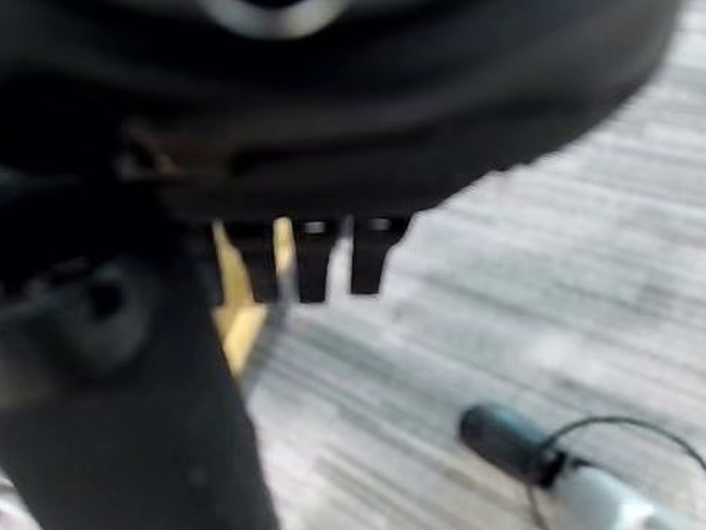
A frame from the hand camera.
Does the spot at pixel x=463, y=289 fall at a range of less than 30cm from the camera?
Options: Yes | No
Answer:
No
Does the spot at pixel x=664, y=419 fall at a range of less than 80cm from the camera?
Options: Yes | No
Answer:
Yes
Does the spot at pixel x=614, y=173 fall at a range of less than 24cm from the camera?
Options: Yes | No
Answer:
No
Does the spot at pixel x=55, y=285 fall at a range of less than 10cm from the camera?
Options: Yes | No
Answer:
Yes
